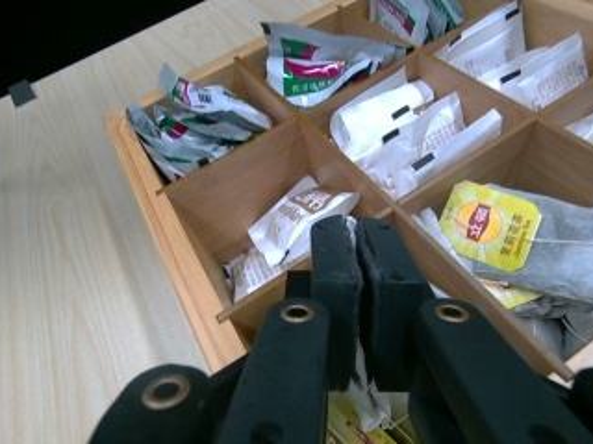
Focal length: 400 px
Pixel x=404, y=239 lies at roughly 5.5 inches from the camera.
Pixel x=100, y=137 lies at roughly 13.5 inches from the camera.
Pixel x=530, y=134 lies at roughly 6.1 inches from the camera.
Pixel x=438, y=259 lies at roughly 5.0 inches from the camera.
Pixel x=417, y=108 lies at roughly 7.6 inches from the camera.
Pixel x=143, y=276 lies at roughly 9.7 inches from the camera.
